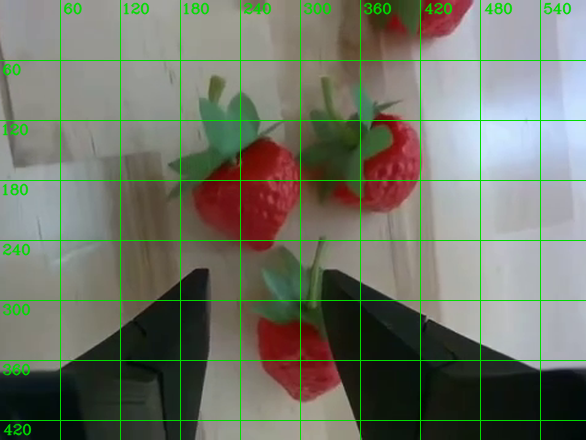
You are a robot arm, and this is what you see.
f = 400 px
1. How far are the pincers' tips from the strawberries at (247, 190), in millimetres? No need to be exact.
28
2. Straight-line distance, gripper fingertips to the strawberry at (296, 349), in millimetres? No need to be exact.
24
